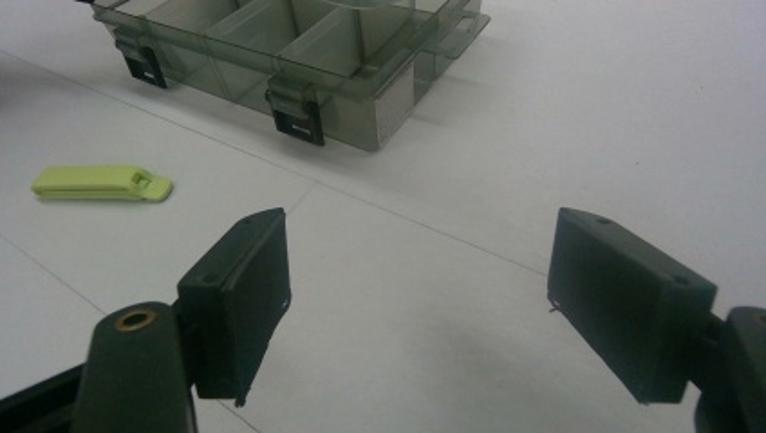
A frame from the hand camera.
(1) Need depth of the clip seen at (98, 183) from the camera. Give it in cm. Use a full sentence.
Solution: In camera coordinates, the clip seen at (98, 183) has a depth of 17.6 cm.
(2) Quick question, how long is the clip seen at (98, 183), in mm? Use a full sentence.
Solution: Based on the photo, the length of the clip seen at (98, 183) is estimated at 64 mm.
